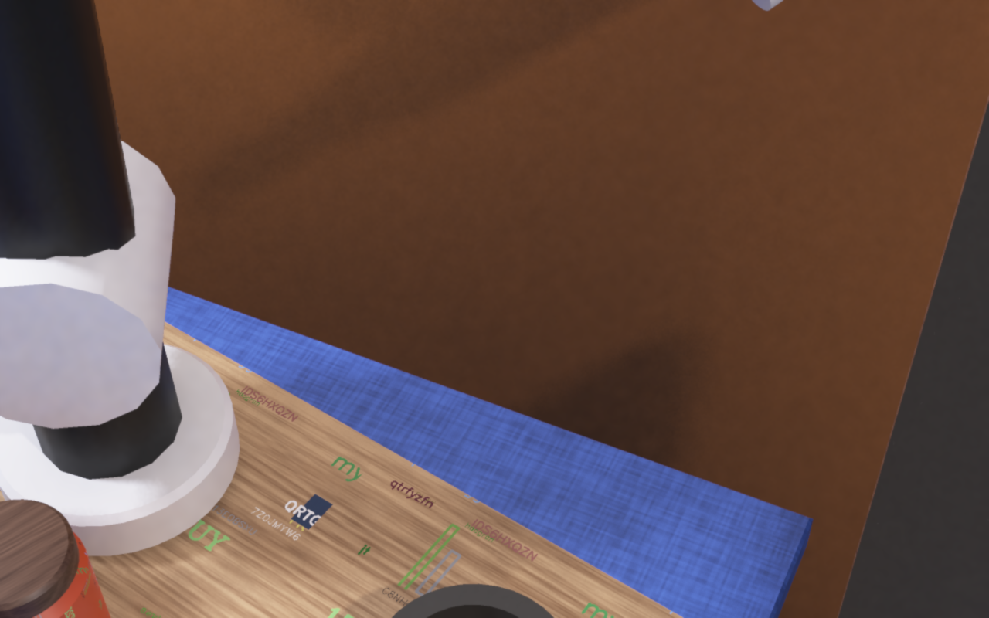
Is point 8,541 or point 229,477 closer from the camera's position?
point 8,541

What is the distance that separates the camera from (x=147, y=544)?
2.571ft

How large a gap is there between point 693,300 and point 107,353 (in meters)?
0.59

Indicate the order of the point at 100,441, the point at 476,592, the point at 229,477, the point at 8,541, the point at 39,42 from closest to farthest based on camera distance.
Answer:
the point at 39,42, the point at 8,541, the point at 476,592, the point at 100,441, the point at 229,477

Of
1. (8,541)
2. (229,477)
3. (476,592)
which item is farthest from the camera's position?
(229,477)

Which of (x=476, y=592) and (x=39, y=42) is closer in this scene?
(x=39, y=42)

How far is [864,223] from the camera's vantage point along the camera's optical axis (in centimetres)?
103.8

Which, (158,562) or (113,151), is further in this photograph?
(158,562)

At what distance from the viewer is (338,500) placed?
81.2 cm

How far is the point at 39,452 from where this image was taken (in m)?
0.79

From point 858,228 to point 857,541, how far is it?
355mm

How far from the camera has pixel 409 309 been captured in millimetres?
1340

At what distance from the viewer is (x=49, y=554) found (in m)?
0.64

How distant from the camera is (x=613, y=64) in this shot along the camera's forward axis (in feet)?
3.42

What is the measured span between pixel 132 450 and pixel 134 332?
116mm

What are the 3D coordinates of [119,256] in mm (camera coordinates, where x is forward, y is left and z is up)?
(685, 177, 25)

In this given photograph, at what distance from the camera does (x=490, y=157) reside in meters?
1.16

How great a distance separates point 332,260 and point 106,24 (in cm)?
28.8

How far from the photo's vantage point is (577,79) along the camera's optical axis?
1068 millimetres

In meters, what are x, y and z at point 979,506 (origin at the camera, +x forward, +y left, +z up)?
(1.615, -0.539, -0.219)

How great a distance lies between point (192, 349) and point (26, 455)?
5.28 inches

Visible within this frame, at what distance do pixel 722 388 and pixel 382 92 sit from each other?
375mm

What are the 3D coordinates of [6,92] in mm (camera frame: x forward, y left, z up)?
(596, 200, 89)
